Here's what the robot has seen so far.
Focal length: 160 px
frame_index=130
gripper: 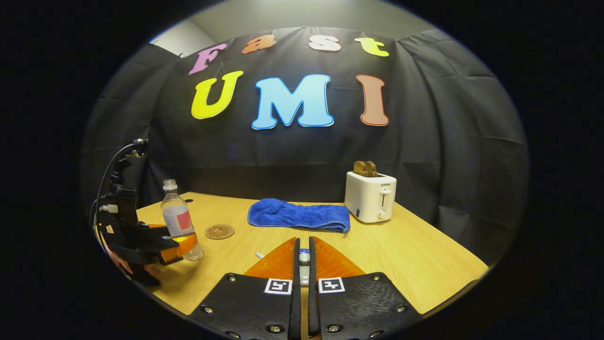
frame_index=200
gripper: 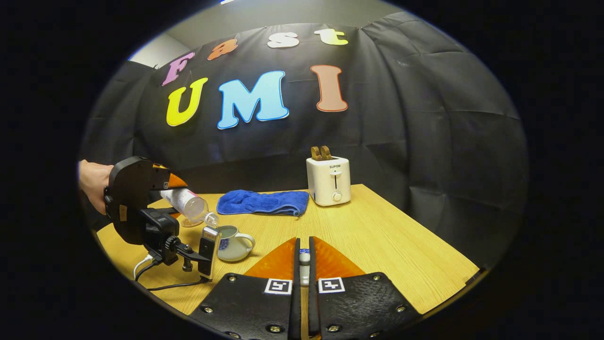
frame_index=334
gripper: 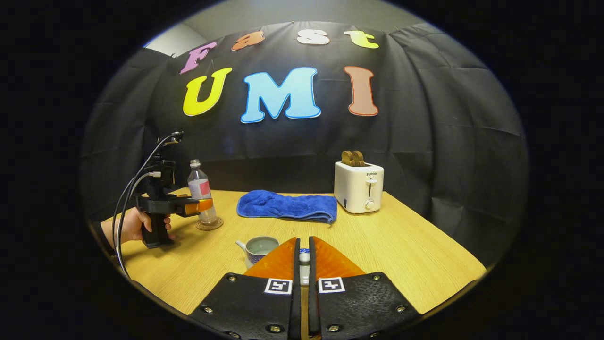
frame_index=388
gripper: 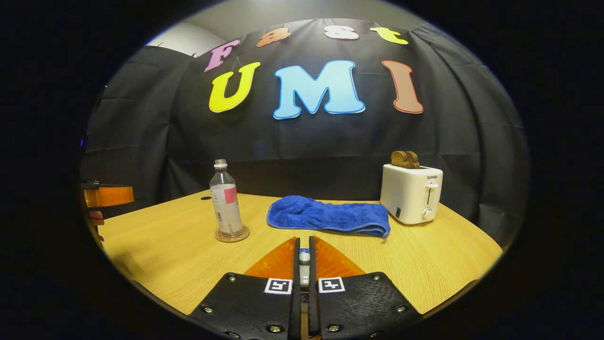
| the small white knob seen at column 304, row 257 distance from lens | 102 mm |
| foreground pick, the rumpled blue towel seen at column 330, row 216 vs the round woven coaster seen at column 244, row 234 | the round woven coaster |
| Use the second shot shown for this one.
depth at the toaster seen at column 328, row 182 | 465 mm |
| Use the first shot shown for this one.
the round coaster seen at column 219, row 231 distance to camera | 364 mm |
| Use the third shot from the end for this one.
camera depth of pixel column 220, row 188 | 700 mm |
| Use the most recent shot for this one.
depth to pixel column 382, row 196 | 477 mm |
